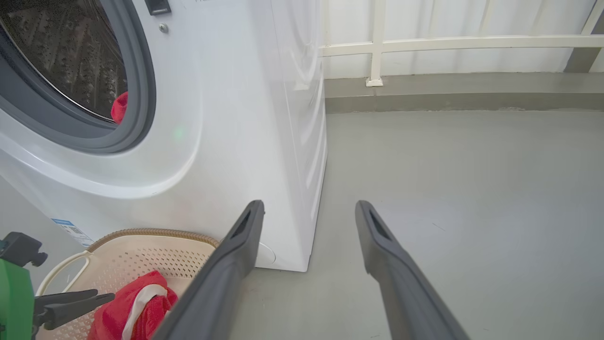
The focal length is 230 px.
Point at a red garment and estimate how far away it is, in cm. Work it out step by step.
Position in the image: (120, 104)
Endpoints: (114, 121), (124, 92)
Apparent size = sqrt((124 - 114)^2 + (121 - 92)^2) = 31 px
Physical size: about 4.4 cm
Depth = focal length * physical size / apparent size = 230 * 4.4 / 31 = 32.6 cm
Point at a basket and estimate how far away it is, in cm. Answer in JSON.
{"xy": [135, 251], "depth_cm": 47.4}
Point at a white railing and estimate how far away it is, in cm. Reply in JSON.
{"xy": [458, 44], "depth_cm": 92.5}
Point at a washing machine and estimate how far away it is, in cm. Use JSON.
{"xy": [214, 145], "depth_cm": 28.3}
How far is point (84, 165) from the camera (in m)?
0.382
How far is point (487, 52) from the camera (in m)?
0.992
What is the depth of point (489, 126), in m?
0.830
